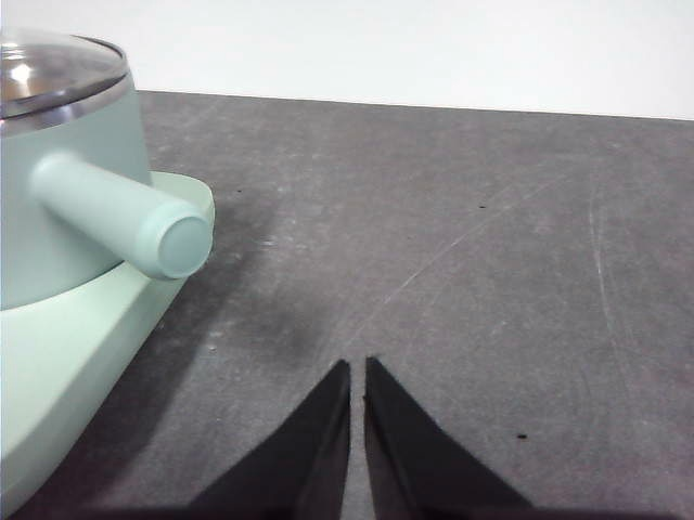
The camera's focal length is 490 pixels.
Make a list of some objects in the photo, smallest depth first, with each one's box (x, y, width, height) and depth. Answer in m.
- mint green cooking pot: [0, 28, 211, 282], 0.200 m
- mint green tray: [0, 172, 215, 346], 0.206 m

